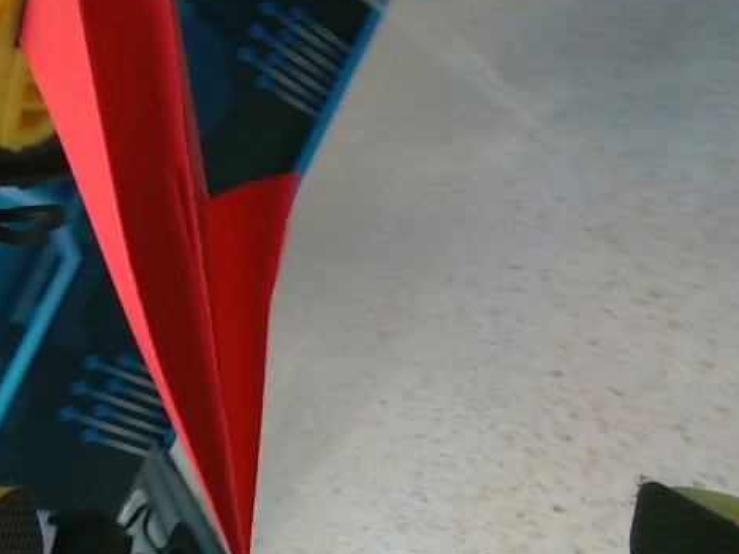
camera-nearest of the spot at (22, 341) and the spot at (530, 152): spot at (530, 152)
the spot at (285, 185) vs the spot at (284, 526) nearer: spot at (285, 185)
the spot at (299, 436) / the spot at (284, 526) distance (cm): 7.8
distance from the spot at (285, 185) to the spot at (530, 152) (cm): 35.1
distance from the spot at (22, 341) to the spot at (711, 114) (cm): 76.2
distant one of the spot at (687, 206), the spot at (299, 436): spot at (299, 436)
